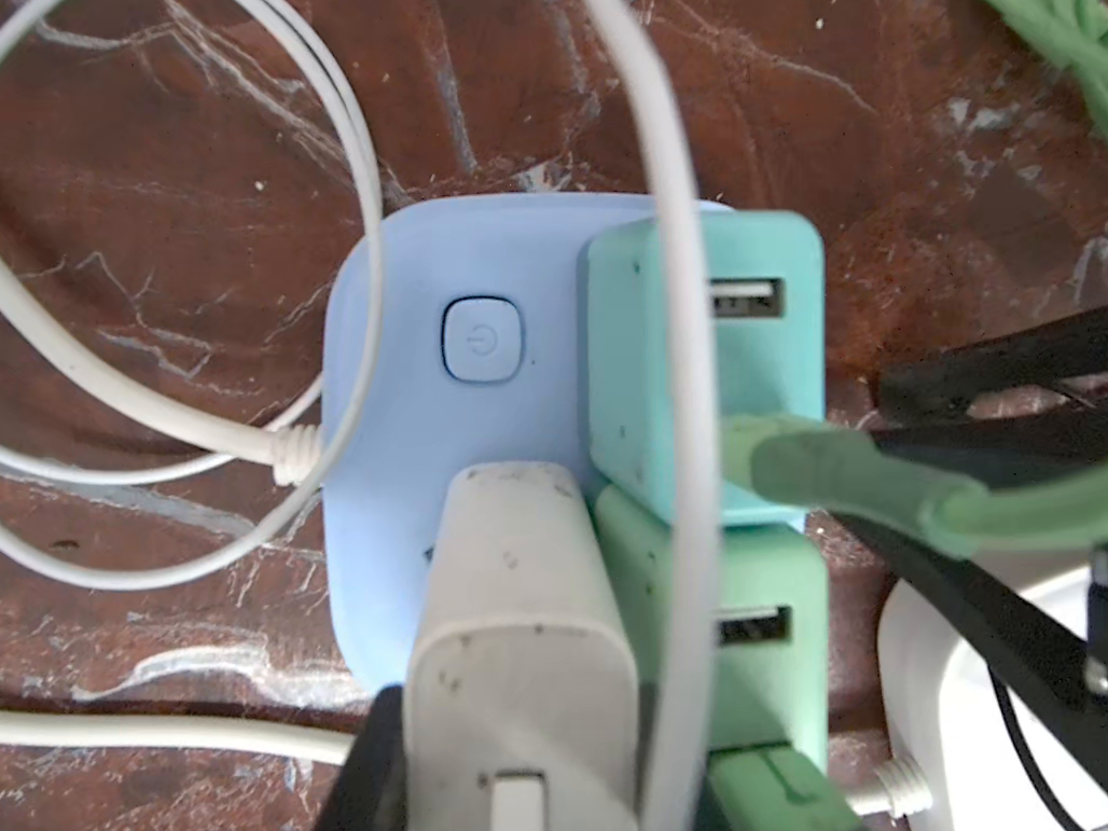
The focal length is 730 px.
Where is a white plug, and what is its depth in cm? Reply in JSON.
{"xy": [515, 624], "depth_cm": 7.9}
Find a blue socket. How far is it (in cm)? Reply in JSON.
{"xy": [386, 390], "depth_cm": 13.5}
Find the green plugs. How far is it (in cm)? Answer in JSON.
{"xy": [767, 374], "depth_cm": 11.0}
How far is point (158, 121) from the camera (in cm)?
16.5
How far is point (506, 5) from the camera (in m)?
0.170
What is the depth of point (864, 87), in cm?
18.2
